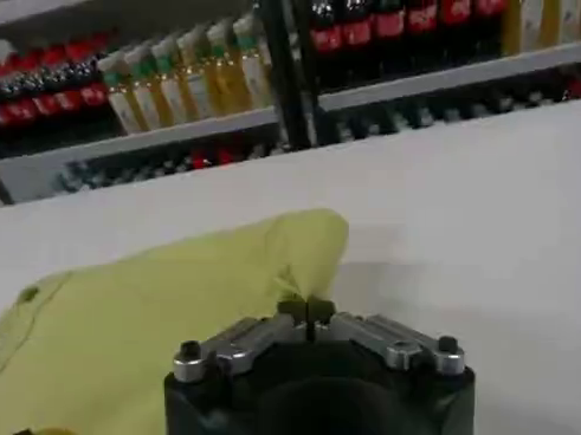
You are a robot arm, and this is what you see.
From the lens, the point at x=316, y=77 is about 36.8 in away.
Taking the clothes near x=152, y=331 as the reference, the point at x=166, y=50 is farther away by 27.8 in.
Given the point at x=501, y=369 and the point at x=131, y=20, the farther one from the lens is the point at x=131, y=20.
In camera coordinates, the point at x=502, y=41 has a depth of 34.7 in.
